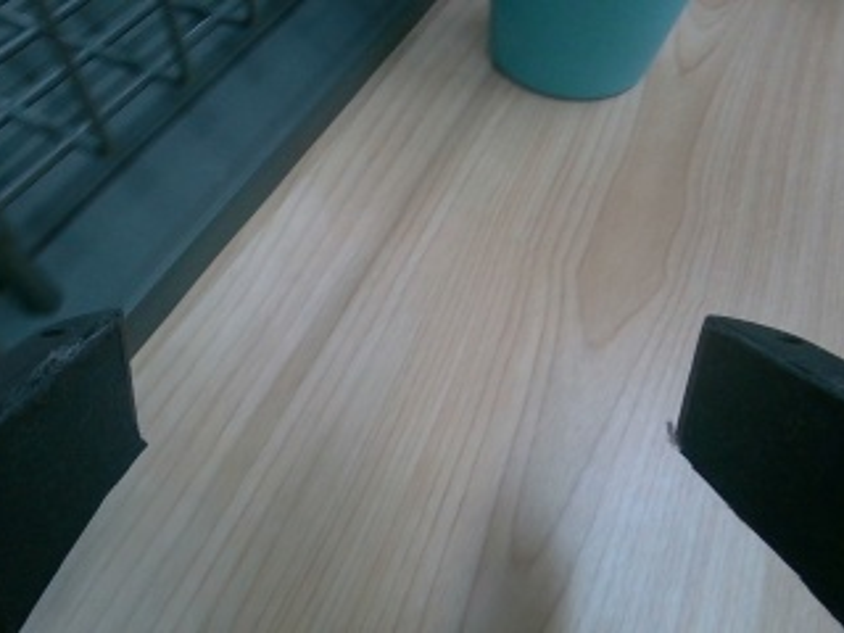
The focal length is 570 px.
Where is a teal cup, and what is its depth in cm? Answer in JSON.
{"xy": [573, 46], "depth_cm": 18.3}
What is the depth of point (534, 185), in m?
0.180
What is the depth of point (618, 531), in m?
0.126
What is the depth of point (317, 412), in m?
0.142
